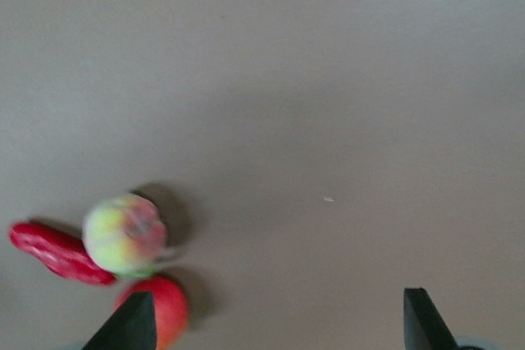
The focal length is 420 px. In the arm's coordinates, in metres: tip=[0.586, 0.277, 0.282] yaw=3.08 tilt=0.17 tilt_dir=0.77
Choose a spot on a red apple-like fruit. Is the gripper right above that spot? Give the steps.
Red apple-like fruit: at (172, 310)
Spot straight below the gripper: (325, 136)
Gap right in the picture ≈ -0.162 m
Gap up in the picture ≈ -0.182 m
Picture right, in the arm's axes = (cos(yaw), sin(yaw)) = (cos(3.08), sin(3.08)) = (-0.998, 0.062)
Picture up, in the arm's axes = (-sin(yaw), cos(yaw)) = (-0.062, -0.998)
Move = gap right · picture right + gap up · picture up = -0.162 · (-0.998, 0.062) + (-0.182) · (-0.062, -0.998) = (0.173, 0.172) m
New position = tip + move = (0.586, 0.277) + (0.173, 0.172) = (0.759, 0.449) m
Distance to move = √(0.173² + 0.172²) = 0.244 m
Lined up (within 0.02 m)? 0.244 ≥ 0.02, so no
